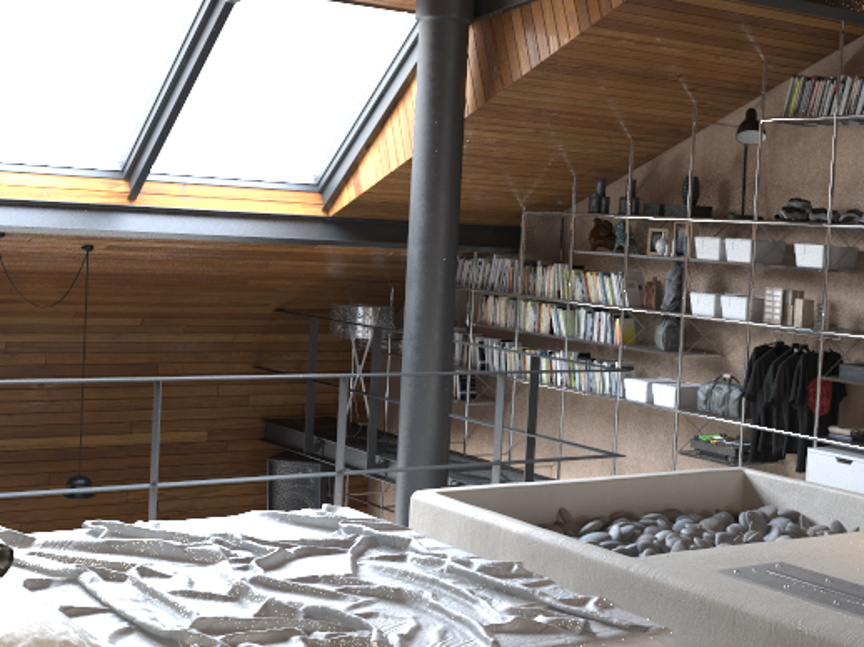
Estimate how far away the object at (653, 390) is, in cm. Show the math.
Opposite edges: (623, 390), (676, 394)
True size: about 33.1 cm
Size in pixels = sqrt((676 - 623)^2 + (394 - 390)^2) = 53 px
Focal length: about 1480 px
Distance = focal length * true size / size in pixels = 1480 * 33.1 / 53 = 924.3 cm
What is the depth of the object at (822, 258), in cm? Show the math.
Opposite edges: (794, 255), (857, 258)
True size: about 34.6 cm
Size in pixels = sqrt((857 - 794)^2 + (258 - 255)^2) = 63 px
Distance = focal length * true size / size in pixels = 1480 * 34.6 / 63 = 812.8 cm
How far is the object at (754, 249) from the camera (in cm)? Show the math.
Opposite edges: (724, 249), (784, 253)
True size: about 35.1 cm
Size in pixels = sqrt((784 - 724)^2 + (253 - 249)^2) = 60 px
Distance = focal length * true size / size in pixels = 1480 * 35.1 / 60 = 865.8 cm
